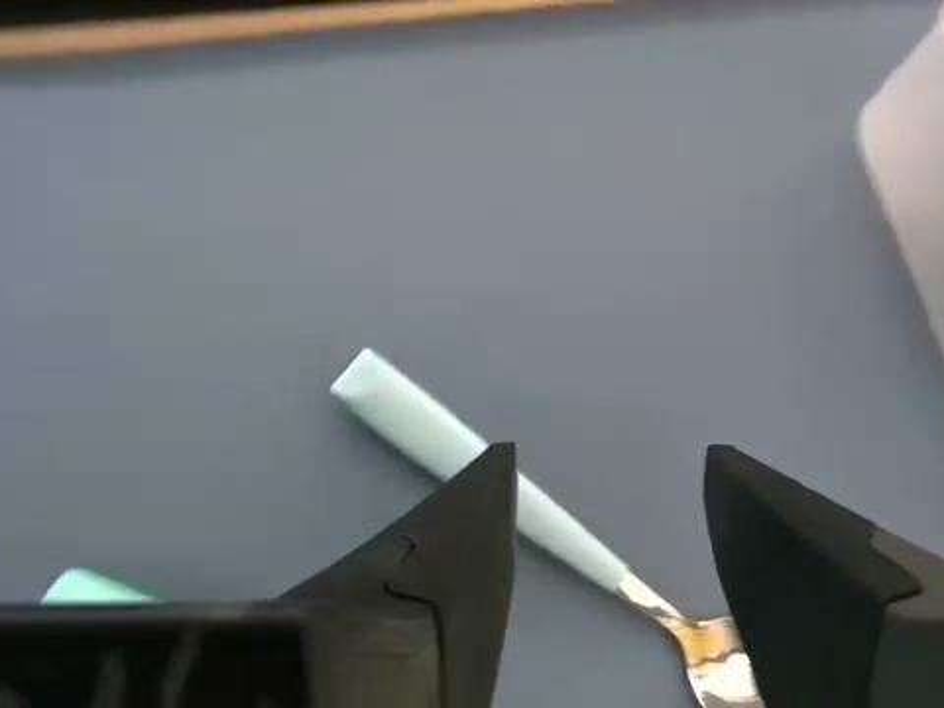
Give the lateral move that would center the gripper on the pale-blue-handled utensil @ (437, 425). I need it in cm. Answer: It's 4 cm to the left.
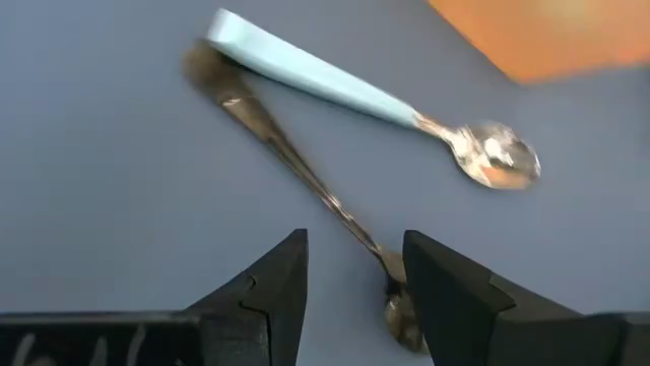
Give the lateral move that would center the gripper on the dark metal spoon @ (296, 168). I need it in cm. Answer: It's 2 cm to the left.
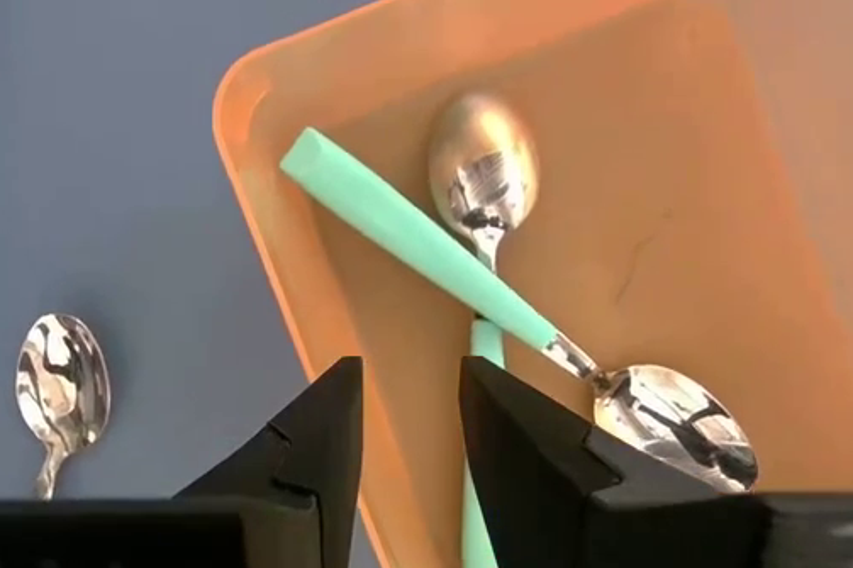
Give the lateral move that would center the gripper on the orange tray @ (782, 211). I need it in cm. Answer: It's 14 cm to the right.
